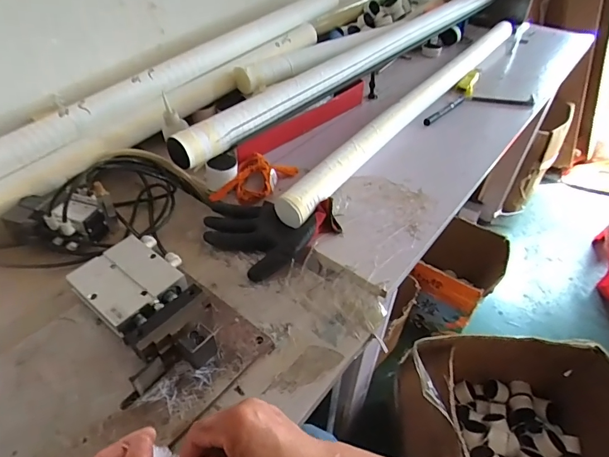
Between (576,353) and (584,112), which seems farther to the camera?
(584,112)

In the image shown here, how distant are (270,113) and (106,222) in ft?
0.976

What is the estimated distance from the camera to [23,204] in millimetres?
575

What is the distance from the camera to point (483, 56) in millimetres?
1052

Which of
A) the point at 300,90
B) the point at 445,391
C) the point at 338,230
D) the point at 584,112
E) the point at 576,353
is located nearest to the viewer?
the point at 338,230

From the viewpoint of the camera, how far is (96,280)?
494 millimetres

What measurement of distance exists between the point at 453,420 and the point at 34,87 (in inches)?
37.16

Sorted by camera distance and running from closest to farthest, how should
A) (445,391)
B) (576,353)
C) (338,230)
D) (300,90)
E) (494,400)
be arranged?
(338,230)
(300,90)
(445,391)
(576,353)
(494,400)

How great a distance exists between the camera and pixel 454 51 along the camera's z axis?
3.711 feet

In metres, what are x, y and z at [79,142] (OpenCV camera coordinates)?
(-0.351, -0.135, 0.634)

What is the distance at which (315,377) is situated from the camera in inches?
18.22

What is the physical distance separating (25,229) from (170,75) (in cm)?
35.4

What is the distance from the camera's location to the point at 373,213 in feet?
2.082

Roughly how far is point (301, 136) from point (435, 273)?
23.04 inches

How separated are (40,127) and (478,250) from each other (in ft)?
3.641

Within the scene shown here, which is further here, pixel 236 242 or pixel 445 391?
pixel 445 391

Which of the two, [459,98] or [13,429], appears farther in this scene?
[459,98]

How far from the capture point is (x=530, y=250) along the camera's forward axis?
1.612m

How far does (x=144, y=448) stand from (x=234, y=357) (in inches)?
5.52

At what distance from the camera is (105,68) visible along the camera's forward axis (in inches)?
28.37

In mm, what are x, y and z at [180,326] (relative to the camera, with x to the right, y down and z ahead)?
(-138, 110, 455)

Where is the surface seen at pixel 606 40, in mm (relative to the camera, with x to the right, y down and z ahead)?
(1061, -660, 1428)

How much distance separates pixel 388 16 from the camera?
114.5cm
